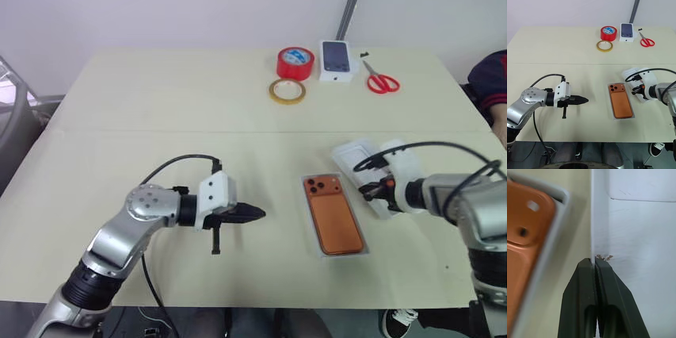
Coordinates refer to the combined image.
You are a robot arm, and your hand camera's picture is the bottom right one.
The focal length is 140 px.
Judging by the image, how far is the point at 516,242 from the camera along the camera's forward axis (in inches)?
3.34

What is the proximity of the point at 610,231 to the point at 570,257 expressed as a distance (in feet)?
0.13

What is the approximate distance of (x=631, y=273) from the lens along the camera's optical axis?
0.373 feet

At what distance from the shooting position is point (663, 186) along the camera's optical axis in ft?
0.40

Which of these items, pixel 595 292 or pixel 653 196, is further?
pixel 653 196

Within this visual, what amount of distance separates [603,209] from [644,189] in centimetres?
3.9

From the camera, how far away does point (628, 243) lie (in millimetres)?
114

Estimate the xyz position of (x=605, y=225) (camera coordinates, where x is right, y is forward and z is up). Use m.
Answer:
(0.011, 0.114, 0.023)

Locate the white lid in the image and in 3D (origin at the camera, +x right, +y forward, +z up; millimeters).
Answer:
(644, 239), at (43, 117, 11)

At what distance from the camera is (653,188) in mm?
121

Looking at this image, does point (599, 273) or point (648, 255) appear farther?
point (648, 255)

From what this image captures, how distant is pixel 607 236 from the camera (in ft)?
0.37

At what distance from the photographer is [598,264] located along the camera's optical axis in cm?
8.0

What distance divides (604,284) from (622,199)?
78 mm

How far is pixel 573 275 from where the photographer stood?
0.08 meters

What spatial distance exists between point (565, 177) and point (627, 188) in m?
0.05

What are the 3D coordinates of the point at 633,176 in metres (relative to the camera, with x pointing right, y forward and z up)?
(0.034, 0.117, 0.064)
